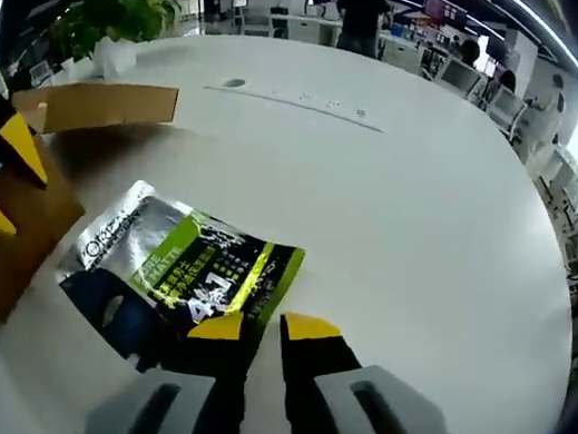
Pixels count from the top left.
- point (x=105, y=178) camera depth: 0.183 m
- Euclidean distance point (x=331, y=335) to point (x=431, y=185): 0.218 m
- less depth (point (x=331, y=335) vs point (x=315, y=88)): Point (x=331, y=335)
- point (x=401, y=315) camera distance: 0.136 m
- point (x=134, y=146) camera distance: 0.218 m
- point (x=141, y=46) depth value: 0.740 m
- depth reading for point (x=431, y=185): 0.228 m
